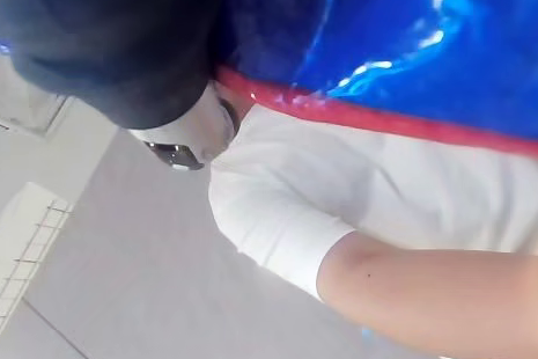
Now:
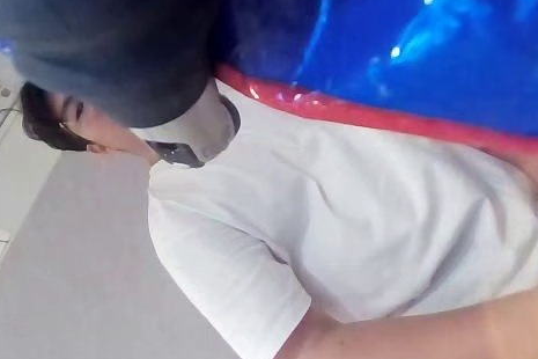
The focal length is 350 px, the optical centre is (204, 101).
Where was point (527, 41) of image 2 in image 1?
on the gripper
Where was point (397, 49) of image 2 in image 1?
moved
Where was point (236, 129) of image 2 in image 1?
on the gripper
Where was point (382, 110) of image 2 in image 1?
on the gripper
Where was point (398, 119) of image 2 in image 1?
on the gripper
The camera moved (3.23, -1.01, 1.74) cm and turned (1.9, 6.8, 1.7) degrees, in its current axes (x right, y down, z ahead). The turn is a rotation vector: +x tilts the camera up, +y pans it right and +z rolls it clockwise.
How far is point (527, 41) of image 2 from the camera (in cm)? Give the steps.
Same point in image 1: it moves with the camera, so can't triangulate
Depth by eye ≈ 6.5 cm
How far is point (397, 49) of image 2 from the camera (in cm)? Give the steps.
Same point in image 1: it moved, so can't triangulate
Depth by eye ≈ 7.5 cm
